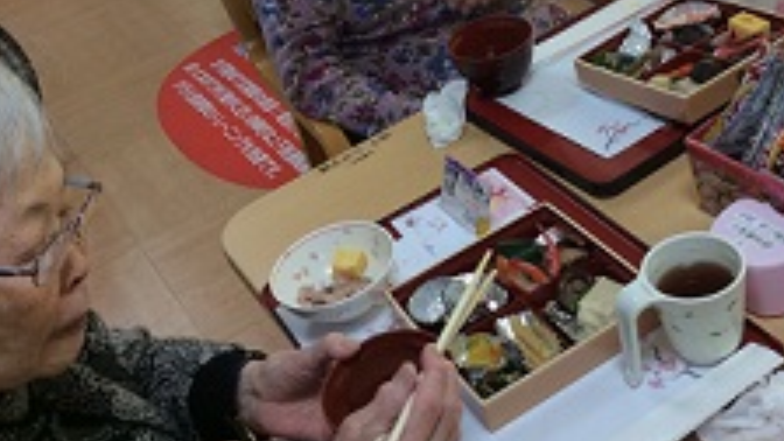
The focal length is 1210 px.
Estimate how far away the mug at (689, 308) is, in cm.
99.5
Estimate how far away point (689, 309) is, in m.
0.958
